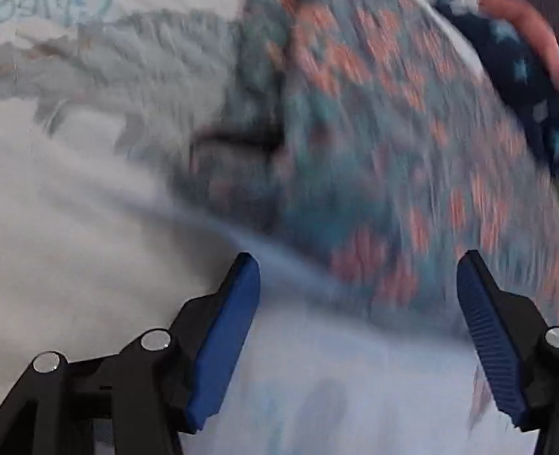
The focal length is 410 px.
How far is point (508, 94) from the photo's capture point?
0.438 m

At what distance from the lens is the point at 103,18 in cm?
13.2

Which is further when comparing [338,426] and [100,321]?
[338,426]

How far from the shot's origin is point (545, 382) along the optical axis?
0.213ft

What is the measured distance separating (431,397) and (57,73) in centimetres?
19.3

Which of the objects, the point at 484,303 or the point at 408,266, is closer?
the point at 484,303

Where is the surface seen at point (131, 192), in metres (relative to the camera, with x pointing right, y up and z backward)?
(-0.044, 0.009, -0.114)

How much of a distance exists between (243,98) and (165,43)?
0.126 ft

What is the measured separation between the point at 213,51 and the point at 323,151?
0.215 feet

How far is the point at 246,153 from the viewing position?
12.8cm

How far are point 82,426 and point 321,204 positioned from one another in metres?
0.095

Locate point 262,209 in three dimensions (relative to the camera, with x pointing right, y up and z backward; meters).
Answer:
(-0.005, 0.006, -0.126)

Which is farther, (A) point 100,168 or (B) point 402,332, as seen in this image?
(B) point 402,332

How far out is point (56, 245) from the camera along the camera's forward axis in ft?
0.321

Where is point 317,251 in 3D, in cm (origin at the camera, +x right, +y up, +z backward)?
(1.2, -0.8, -13.5)

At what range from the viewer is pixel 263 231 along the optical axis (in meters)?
0.132

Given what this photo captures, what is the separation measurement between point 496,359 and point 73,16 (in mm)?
175

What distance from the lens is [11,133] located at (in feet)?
0.331

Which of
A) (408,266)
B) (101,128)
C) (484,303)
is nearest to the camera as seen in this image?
(484,303)

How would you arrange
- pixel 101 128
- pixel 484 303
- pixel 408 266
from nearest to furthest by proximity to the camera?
pixel 484 303
pixel 101 128
pixel 408 266

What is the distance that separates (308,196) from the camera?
4.98 inches

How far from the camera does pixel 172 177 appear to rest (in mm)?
123

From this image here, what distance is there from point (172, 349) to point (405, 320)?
4.43 inches
